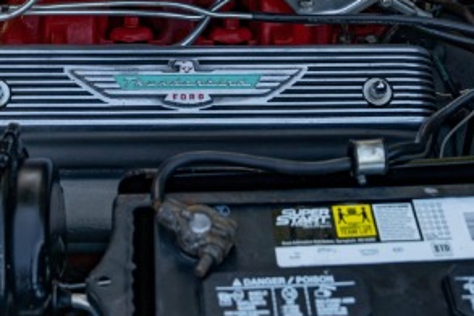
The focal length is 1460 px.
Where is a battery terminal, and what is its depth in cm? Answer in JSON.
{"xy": [198, 232], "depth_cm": 112.1}
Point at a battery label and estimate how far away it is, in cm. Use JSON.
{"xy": [387, 232], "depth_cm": 113.8}
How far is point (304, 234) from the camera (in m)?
1.138
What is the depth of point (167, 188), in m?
1.190
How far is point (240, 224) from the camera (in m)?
1.148
